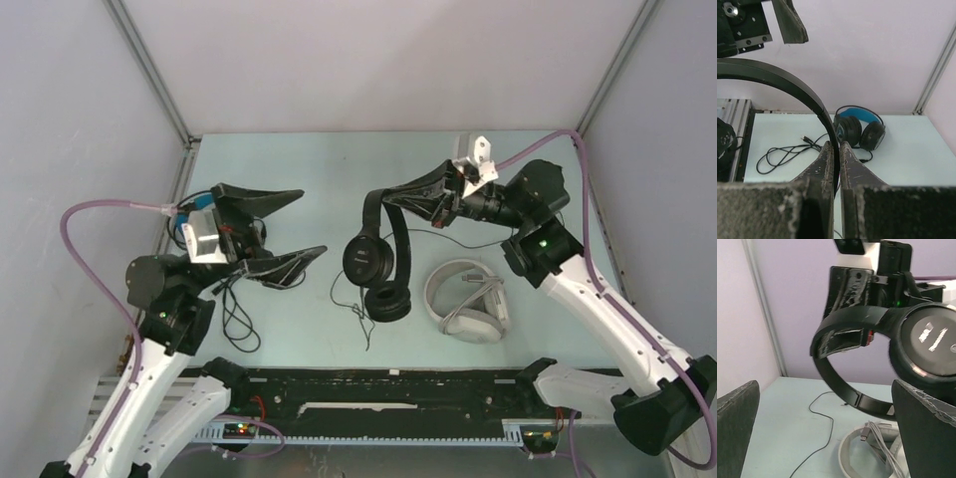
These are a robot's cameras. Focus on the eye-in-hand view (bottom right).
Lining my fingers up with the black on-ear headphones seen at [935, 344] takes a sideways move of 8.1 cm to the right.
The depth at the black on-ear headphones seen at [935, 344] is 16.6 cm.
